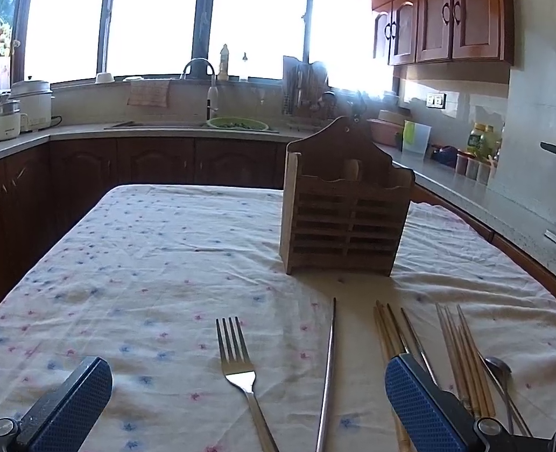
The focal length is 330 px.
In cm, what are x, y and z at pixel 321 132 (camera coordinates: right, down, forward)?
(5.4, -11.4, 39.5)

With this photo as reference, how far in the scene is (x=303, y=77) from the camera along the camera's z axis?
1639mm

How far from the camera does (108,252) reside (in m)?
0.373

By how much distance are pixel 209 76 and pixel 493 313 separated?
6.043ft

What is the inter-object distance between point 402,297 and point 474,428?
317 mm

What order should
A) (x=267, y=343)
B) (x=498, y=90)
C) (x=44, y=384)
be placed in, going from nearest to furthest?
(x=44, y=384), (x=267, y=343), (x=498, y=90)

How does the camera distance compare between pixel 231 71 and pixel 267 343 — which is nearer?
pixel 267 343

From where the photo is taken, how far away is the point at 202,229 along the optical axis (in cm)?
47.8

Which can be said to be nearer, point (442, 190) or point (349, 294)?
point (349, 294)

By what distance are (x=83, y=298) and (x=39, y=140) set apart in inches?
50.49

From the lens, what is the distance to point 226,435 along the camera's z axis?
0.173 metres

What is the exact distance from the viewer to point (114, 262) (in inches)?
13.85

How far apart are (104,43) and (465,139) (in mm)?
2161

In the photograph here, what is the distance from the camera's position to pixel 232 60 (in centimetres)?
183.1

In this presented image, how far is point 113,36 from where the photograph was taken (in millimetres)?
1722

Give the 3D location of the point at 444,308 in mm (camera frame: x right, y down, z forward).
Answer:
(197, 90, 345)

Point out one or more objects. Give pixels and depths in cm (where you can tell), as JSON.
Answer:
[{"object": "wooden utensil holder", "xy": [345, 220], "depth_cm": 37.0}, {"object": "metal chopstick", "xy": [326, 403], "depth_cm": 20.6}, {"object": "steel fork", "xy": [257, 414], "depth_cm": 19.2}, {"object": "cloth-covered table", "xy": [154, 258], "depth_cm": 37.4}, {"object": "sink", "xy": [208, 123]}]

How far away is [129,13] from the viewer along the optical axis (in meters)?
1.685
